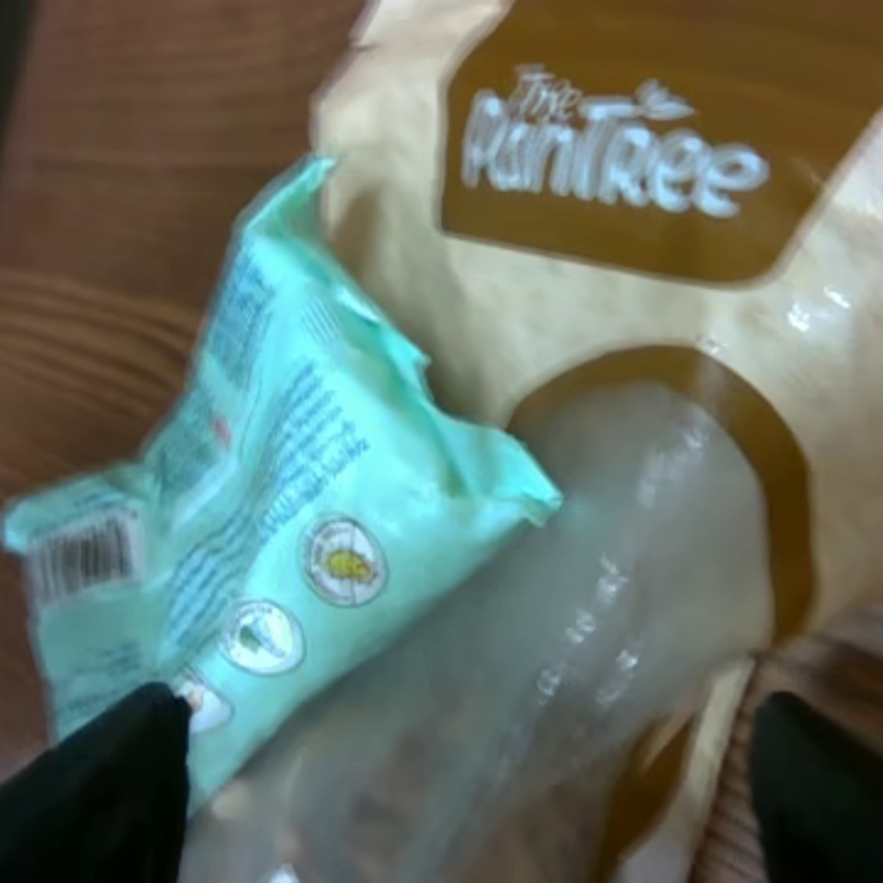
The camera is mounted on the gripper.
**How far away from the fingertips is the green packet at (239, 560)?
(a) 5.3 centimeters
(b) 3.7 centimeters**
a

